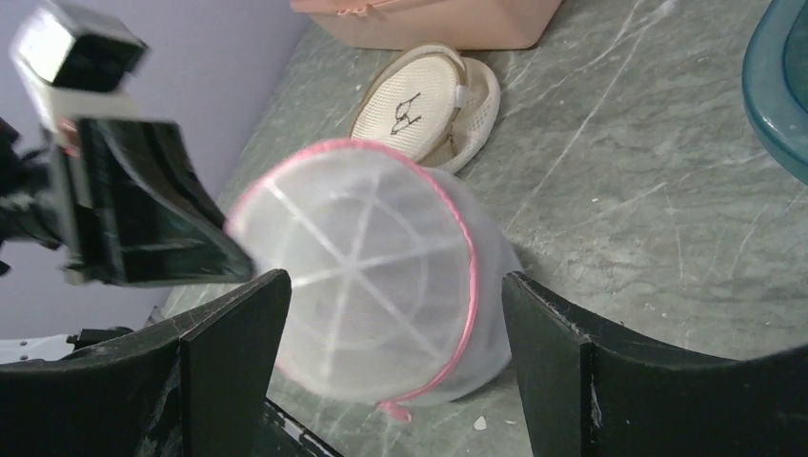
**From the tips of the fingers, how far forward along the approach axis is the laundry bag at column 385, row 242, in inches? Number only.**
2.6

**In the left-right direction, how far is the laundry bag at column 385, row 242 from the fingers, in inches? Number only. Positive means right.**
-0.4

